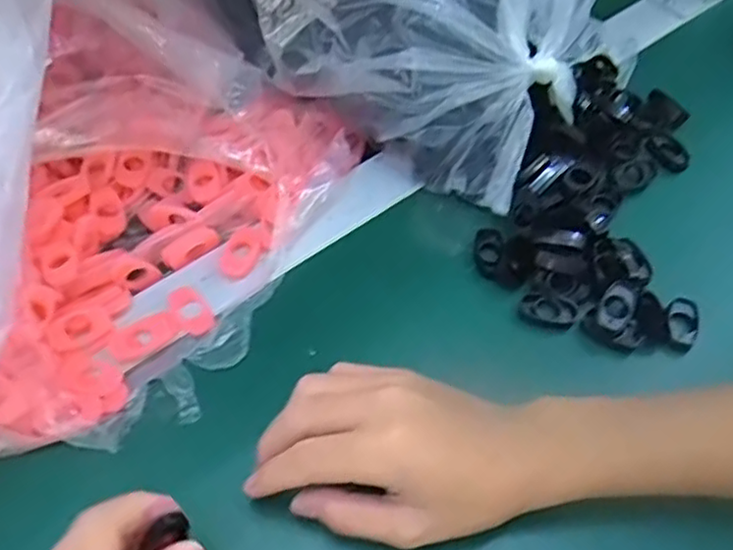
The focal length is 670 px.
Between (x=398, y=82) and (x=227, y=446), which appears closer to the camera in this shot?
(x=227, y=446)

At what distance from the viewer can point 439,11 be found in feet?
1.231

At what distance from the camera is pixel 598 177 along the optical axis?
440mm

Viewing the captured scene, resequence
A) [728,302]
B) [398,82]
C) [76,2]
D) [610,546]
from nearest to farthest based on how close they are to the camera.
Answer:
[610,546], [398,82], [76,2], [728,302]

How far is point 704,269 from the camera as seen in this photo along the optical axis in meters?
0.754

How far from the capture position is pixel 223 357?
362mm

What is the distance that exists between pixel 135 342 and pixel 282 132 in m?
0.167

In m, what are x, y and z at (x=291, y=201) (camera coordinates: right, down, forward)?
(-0.045, -0.044, 0.401)

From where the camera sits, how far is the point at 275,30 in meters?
0.440

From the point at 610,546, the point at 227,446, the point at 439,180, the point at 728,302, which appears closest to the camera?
the point at 610,546

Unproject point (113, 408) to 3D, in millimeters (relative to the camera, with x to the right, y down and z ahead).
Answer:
(-129, 68, 344)

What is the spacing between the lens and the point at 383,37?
385mm

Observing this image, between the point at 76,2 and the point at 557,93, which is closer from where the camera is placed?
the point at 557,93

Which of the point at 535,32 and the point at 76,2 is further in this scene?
the point at 76,2

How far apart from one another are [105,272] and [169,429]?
0.100m

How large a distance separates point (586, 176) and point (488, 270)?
99 mm

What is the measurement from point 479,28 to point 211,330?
0.229m

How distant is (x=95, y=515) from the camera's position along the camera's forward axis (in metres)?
0.247

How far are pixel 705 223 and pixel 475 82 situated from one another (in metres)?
0.429

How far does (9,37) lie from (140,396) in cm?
17.9

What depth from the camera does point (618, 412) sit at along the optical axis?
0.309 meters

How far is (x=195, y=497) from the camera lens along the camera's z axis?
32.2 cm

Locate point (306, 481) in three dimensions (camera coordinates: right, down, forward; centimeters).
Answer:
(-2.6, 8.8, 28.5)
